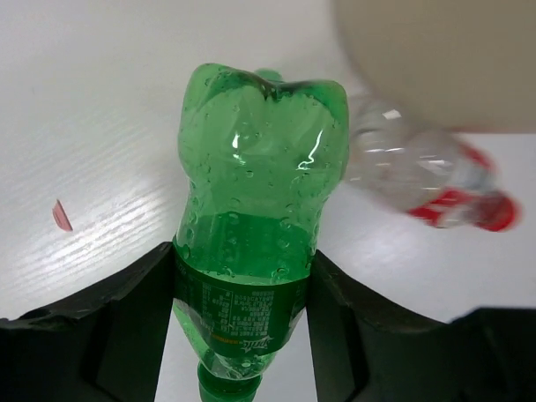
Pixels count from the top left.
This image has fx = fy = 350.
I need the distance from the fingertips to the red cap at pixel x=499, y=211. -> 21.7 centimetres.
left/right distance from the fingertips to the green bottle at pixel x=263, y=141 -> Right: 0.9 centimetres.
In the approach direction, what's the distance between the fingertips and the green bottle at pixel x=263, y=141? -> 0.7 centimetres.
